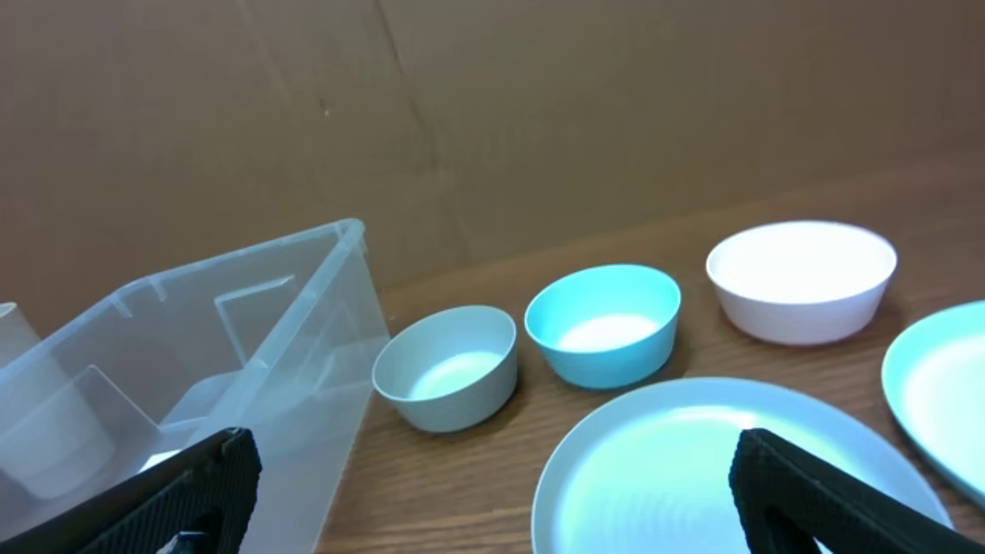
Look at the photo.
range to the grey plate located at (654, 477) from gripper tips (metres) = 0.231
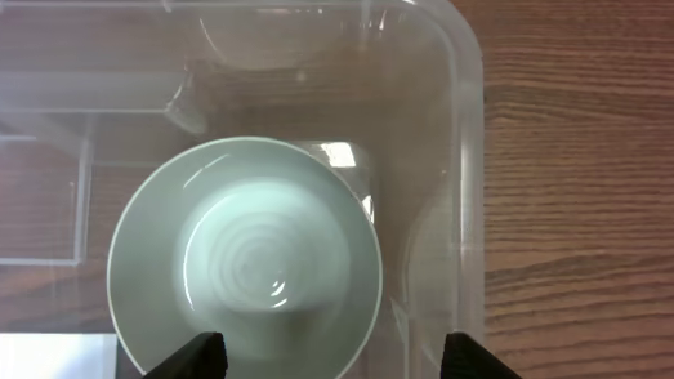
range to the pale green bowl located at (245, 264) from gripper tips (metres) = 0.143
